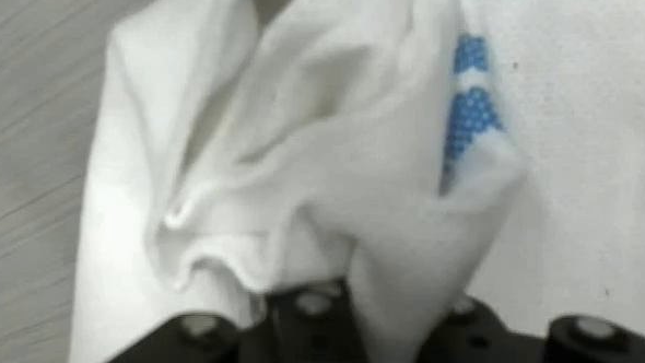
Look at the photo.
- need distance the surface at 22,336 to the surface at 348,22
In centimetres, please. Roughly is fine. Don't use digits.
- Twenty centimetres
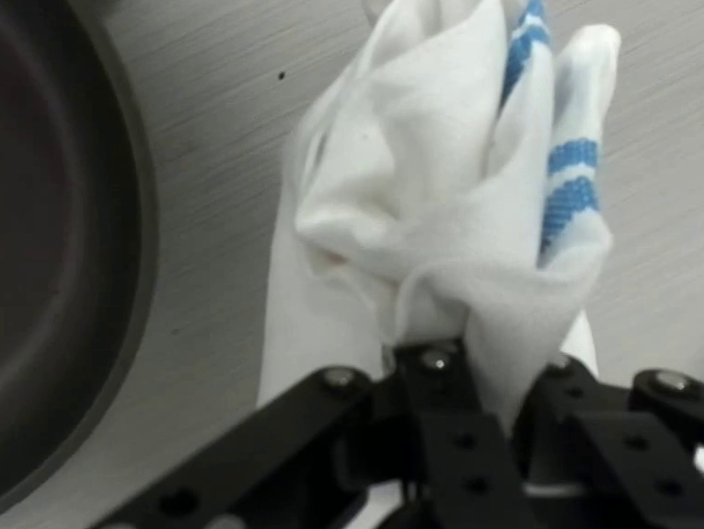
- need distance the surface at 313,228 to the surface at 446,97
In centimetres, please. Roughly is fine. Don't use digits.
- Four centimetres
